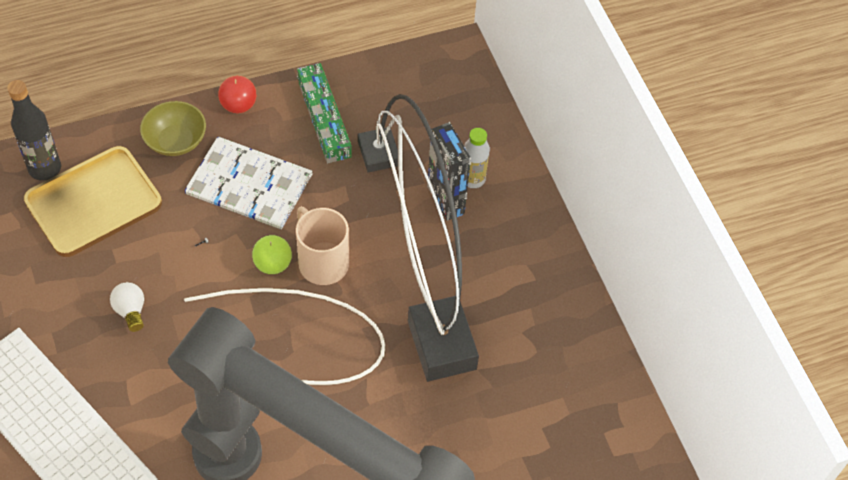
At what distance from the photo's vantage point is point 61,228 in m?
2.357

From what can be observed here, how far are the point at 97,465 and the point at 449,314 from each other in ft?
2.019

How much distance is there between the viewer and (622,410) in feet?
7.264

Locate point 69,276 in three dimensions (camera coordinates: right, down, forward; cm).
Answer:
(-61.1, 6.3, 231.0)

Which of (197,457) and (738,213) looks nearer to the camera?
(197,457)

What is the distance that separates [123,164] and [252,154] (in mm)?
234

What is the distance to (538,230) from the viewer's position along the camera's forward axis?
2.396m

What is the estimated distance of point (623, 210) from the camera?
2157 millimetres

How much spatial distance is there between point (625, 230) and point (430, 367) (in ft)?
1.270

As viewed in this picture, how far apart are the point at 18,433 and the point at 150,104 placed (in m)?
0.689

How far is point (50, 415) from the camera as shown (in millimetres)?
2153

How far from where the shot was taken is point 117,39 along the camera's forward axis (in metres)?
3.378

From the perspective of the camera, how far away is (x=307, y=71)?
251.8cm

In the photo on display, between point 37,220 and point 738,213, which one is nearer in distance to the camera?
point 37,220

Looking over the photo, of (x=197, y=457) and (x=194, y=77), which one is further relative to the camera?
(x=194, y=77)

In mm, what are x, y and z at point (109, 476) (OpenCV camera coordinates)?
(-493, 371, 2102)

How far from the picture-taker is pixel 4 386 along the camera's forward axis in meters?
2.177
